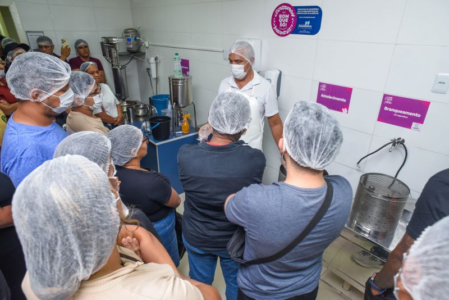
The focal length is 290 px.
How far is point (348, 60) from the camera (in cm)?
165.7
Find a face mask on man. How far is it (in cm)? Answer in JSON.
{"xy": [63, 101], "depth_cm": 138.6}
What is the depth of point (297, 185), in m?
0.928
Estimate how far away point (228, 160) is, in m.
1.147
